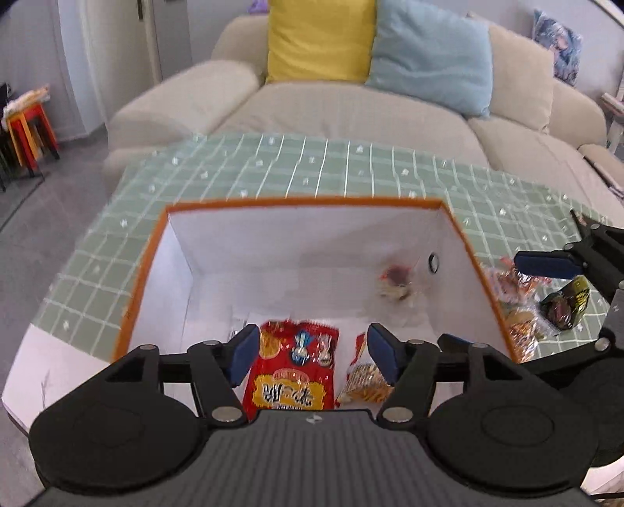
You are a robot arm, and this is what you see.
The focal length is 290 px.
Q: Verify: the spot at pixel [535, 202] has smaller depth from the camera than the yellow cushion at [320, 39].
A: Yes.
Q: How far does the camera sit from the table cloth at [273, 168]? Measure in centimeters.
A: Approximately 51.3 centimeters.
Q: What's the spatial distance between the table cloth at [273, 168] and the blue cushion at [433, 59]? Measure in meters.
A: Approximately 0.696 meters.
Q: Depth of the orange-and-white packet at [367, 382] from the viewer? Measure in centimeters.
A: Approximately 23.1 centimeters.
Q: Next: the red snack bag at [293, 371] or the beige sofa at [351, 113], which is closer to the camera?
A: The red snack bag.
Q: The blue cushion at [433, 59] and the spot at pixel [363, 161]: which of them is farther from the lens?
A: The blue cushion at [433, 59].
